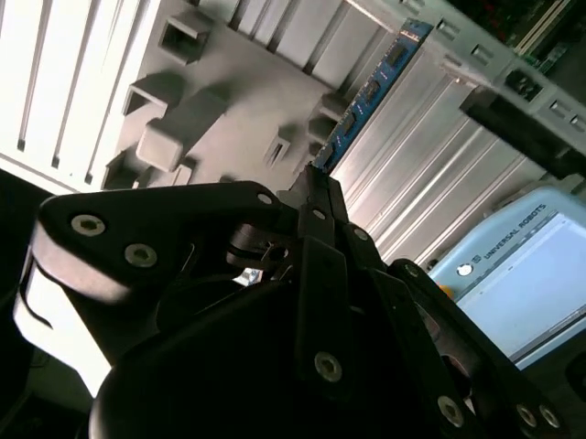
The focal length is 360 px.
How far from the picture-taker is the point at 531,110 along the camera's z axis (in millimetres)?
190

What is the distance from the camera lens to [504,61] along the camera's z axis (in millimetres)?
180

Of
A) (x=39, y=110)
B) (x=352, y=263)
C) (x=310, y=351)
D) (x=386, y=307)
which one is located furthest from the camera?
(x=39, y=110)

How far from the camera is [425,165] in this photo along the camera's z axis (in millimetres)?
390

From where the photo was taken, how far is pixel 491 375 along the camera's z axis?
9.3 cm

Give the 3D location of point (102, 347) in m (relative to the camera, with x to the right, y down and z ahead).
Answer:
(-0.035, 0.024, 0.066)

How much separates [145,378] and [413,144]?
370 millimetres

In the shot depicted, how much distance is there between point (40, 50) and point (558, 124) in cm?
44.1

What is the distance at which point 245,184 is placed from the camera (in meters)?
0.117

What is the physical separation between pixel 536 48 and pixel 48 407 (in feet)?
8.741

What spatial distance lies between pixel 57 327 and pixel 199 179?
1.133 ft

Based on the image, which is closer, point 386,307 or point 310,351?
point 310,351

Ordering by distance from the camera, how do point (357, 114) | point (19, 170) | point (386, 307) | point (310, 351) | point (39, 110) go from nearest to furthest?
point (310, 351)
point (386, 307)
point (357, 114)
point (39, 110)
point (19, 170)

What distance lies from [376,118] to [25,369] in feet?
7.546

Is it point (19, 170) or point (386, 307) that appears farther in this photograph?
point (19, 170)

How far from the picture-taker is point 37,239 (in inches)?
2.77

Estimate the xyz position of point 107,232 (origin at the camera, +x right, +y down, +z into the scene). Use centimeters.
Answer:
(-3.8, 0.3, 7.5)

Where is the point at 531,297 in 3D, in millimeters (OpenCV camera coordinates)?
(299, 102, 448)

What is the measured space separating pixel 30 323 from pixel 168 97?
11.63 inches

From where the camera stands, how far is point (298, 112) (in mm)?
365

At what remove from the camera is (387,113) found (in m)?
0.365

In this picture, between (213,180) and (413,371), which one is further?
(213,180)

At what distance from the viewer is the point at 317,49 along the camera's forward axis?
340 mm
